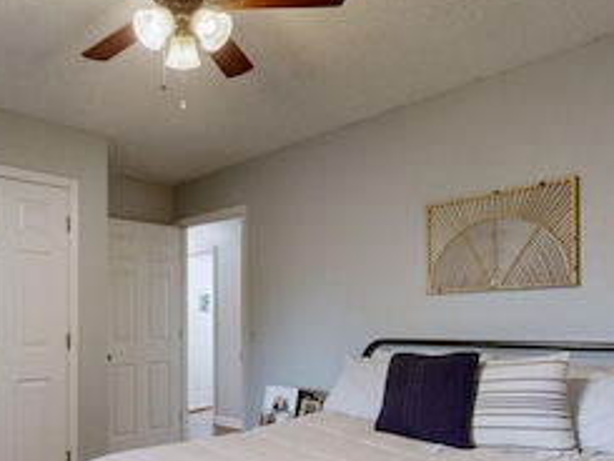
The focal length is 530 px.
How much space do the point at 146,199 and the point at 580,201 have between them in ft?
10.5

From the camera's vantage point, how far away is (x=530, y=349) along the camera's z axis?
2.82 metres

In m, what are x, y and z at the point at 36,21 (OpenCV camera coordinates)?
(-1.16, -0.87, 2.23)

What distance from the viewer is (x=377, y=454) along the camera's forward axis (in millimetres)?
1985

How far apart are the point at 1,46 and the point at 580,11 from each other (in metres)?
2.48

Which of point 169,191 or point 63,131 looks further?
point 169,191

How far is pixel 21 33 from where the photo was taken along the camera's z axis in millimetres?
2301

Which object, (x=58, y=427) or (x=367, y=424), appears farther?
(x=58, y=427)

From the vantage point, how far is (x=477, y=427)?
220 centimetres

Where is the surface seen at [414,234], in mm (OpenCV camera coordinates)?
(570, 56, 3280)

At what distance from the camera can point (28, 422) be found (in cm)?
283

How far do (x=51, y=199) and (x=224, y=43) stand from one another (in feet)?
5.96

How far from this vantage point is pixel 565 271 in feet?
9.12

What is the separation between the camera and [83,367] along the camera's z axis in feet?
10.4

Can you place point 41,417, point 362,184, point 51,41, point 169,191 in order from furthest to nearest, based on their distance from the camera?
point 169,191 > point 362,184 > point 41,417 > point 51,41

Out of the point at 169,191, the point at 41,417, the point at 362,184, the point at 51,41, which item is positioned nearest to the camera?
the point at 51,41

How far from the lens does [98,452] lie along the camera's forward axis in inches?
125

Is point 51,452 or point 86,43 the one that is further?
point 51,452

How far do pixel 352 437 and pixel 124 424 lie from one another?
7.88 feet

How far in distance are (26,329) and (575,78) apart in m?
3.14

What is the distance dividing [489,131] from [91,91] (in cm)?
211

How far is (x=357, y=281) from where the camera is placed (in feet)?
11.4

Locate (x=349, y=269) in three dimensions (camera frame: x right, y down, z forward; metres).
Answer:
(0.23, 0.28, 3.53)
